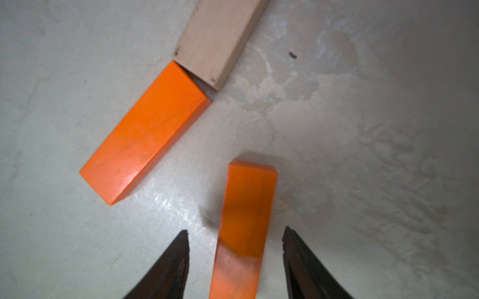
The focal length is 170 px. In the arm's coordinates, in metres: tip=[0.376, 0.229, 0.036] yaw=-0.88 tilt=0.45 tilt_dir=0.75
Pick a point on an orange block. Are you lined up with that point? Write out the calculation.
Orange block: pixel (173, 102)
Going straight down, the gripper lands at: (237, 238)
Offset right in the picture: about -0.038 m
Offset up in the picture: about 0.075 m
Picture right, in the arm's axes = (cos(yaw), sin(yaw)) = (cos(-0.88), sin(-0.88)) = (0.637, -0.771)
Picture up, in the arm's axes = (-sin(yaw), cos(yaw)) = (0.771, 0.637)
Move = offset right * picture right + offset up * picture up = -0.038 * (0.637, -0.771) + 0.075 * (0.771, 0.637) = (0.034, 0.077) m
Target = tip + move = (0.376, 0.229) + (0.034, 0.077) = (0.410, 0.306) m
Distance to move = sqrt(0.034^2 + 0.077^2) = 0.084 m
Lined up (within 0.02 m)? 0.084 >= 0.02, so no
